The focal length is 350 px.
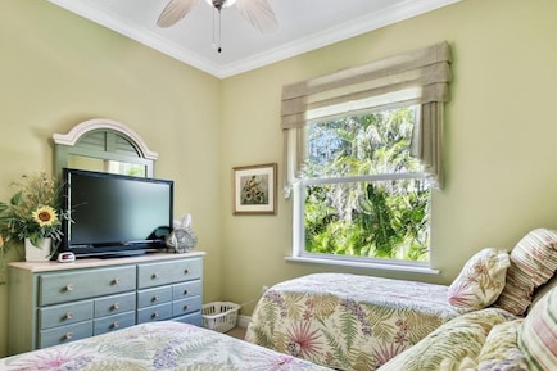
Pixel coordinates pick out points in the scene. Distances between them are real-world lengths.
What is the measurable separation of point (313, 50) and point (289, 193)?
1454 millimetres

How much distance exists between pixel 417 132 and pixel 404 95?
34 cm

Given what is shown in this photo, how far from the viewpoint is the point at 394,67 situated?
319 centimetres

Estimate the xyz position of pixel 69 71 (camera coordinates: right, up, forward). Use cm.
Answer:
(-173, 93, 286)

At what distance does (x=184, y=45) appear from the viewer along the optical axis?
3737mm

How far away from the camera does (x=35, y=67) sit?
2649mm

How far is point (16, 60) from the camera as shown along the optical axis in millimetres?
2542

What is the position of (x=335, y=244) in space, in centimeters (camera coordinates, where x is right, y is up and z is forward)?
(57, -61, 355)

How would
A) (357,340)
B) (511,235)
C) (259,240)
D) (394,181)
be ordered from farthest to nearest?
(259,240)
(394,181)
(511,235)
(357,340)

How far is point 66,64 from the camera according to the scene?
9.33 ft

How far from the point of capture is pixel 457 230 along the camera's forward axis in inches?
114

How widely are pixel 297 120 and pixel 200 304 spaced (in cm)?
208

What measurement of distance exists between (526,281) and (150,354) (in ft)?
6.15

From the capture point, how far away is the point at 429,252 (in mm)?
3019

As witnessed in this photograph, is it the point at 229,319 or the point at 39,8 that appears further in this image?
the point at 229,319

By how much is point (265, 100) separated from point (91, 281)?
8.52 feet

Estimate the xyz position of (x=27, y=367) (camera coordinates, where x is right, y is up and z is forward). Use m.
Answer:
(-0.89, -0.64, 1.11)

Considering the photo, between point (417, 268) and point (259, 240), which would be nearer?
point (417, 268)

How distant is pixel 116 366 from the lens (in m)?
1.16

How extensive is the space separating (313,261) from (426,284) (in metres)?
1.08

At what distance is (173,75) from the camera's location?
3.77m

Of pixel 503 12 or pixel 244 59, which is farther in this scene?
pixel 244 59

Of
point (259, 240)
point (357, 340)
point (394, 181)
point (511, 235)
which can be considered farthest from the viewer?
point (259, 240)
